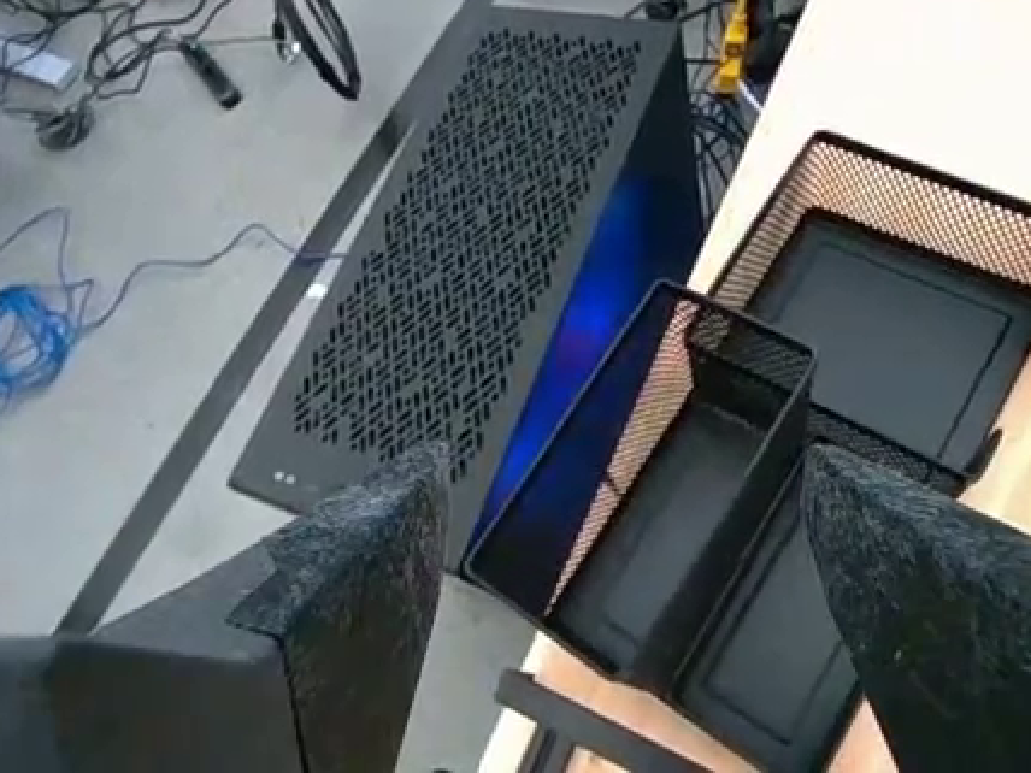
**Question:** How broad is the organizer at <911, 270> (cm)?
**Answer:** I'd estimate 11.5 centimetres.

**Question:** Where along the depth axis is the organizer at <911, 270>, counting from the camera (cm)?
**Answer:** Around 32.0 centimetres.

